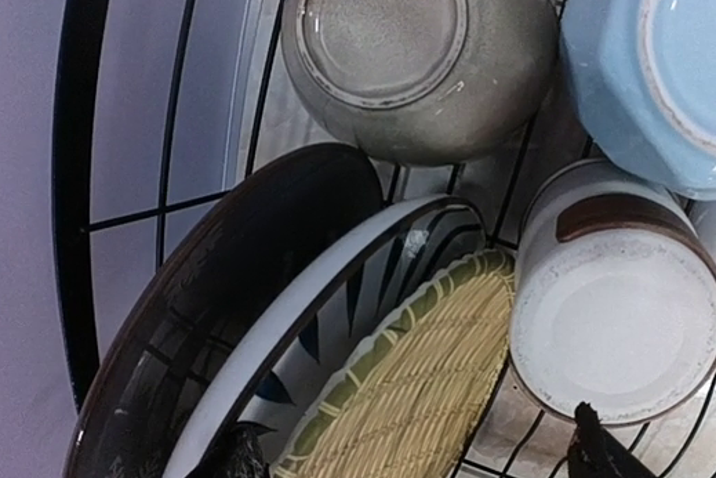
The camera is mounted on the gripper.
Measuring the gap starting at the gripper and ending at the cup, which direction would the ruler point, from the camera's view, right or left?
right
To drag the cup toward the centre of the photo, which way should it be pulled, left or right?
left
